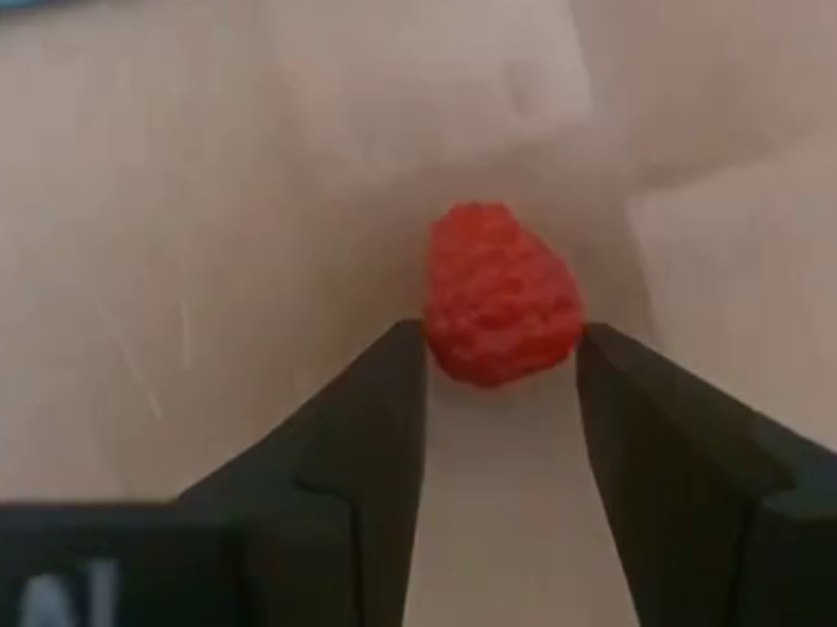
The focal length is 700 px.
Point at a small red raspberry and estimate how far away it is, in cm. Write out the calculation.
Pixel: (501, 293)
Edge pixels: (472, 202), (521, 374)
Size in pixels = √((521 − 472)² + (374 − 202)²) = 179 px
True size ≈ 2.8 cm
Depth = focal length × true size / size in pixels = 700 × 2.8 / 179 = 10.9 cm
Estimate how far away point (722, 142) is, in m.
0.115
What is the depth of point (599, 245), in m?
0.116
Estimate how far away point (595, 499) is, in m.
0.121
